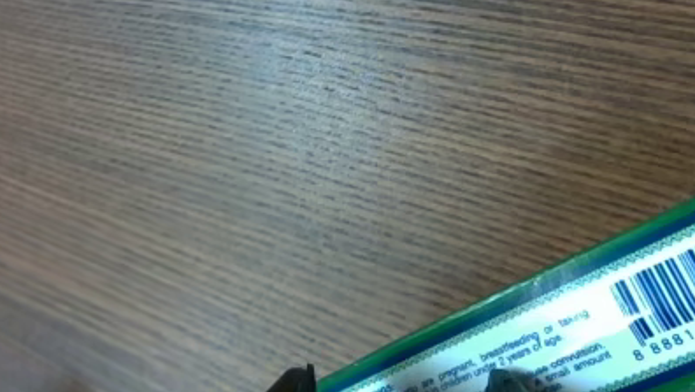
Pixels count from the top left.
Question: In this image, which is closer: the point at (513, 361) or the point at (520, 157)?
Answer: The point at (513, 361)

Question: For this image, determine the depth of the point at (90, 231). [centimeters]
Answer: 18.3 cm

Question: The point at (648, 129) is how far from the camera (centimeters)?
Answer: 10.7 cm

